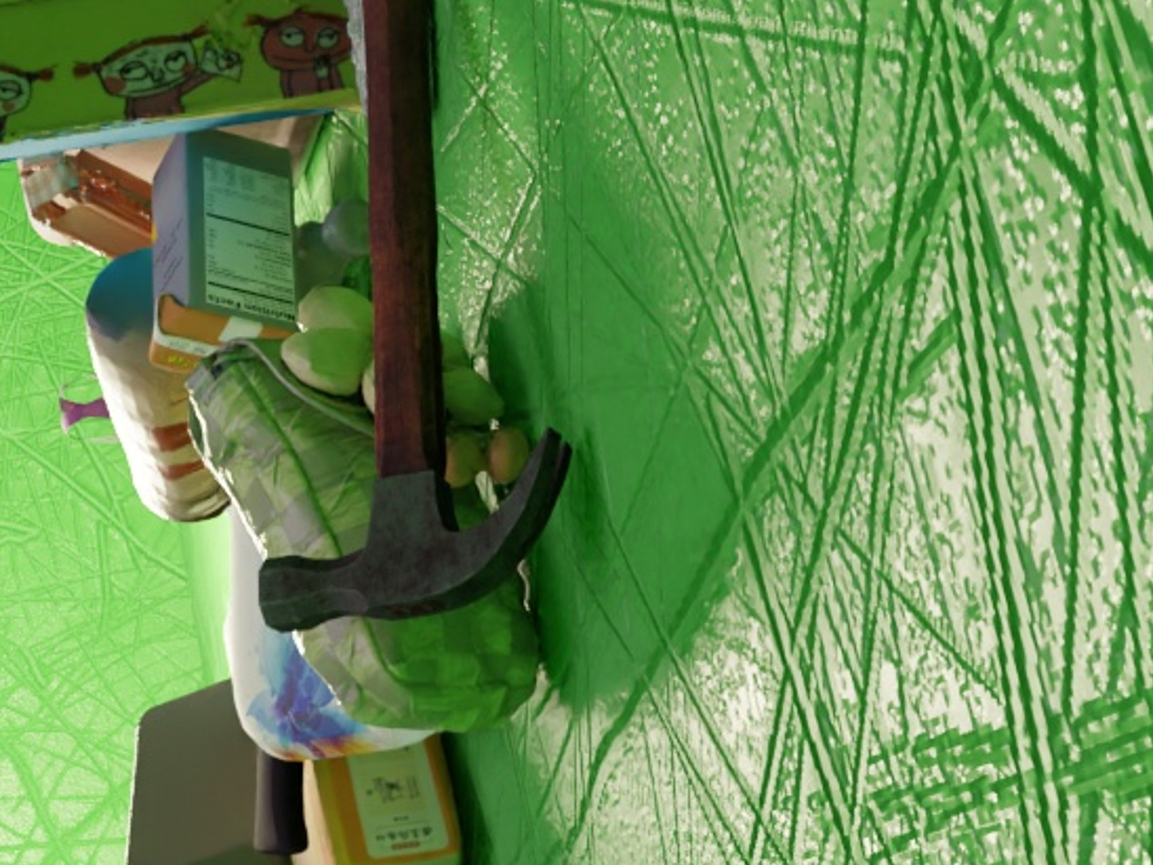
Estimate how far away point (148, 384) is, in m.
1.065
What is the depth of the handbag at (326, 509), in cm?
76.8
